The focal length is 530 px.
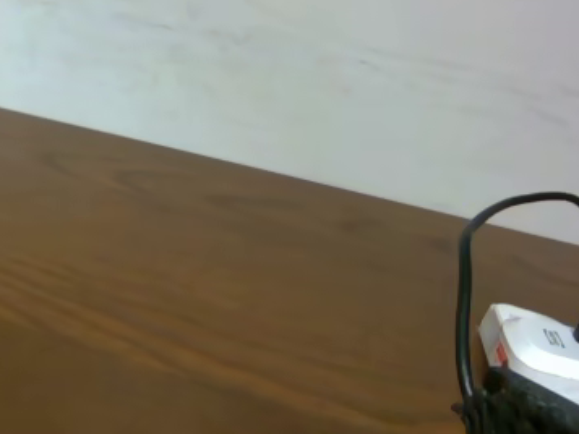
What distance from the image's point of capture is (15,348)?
0.305 m

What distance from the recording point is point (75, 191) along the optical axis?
19.39 inches

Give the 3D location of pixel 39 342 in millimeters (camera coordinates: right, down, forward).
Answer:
(-160, 81, 315)

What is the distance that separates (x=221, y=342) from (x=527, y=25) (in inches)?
16.50

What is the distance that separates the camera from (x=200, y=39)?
58.0 centimetres

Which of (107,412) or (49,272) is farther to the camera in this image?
(49,272)

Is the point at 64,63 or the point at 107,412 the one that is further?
the point at 64,63

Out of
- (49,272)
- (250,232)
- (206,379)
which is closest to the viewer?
(206,379)

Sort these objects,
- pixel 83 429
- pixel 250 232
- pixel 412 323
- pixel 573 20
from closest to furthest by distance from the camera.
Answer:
pixel 83 429 < pixel 412 323 < pixel 250 232 < pixel 573 20

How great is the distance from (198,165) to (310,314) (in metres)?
0.266

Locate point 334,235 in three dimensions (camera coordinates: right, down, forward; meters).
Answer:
(0.040, 0.018, 0.510)

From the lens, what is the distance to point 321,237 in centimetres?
50.3

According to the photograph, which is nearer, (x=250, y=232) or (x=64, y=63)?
(x=250, y=232)

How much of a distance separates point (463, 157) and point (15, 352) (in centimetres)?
49.0

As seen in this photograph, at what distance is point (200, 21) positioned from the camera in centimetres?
57.1

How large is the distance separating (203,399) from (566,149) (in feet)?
1.538

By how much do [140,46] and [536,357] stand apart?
19.34 inches

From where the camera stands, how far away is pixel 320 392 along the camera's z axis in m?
0.331

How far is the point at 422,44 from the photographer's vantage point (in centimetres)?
55.9

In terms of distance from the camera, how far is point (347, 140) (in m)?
0.614

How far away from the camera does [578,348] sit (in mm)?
339

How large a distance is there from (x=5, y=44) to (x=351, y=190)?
0.459 metres

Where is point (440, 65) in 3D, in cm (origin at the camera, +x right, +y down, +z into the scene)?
(14.8, -15.2, 56.6)
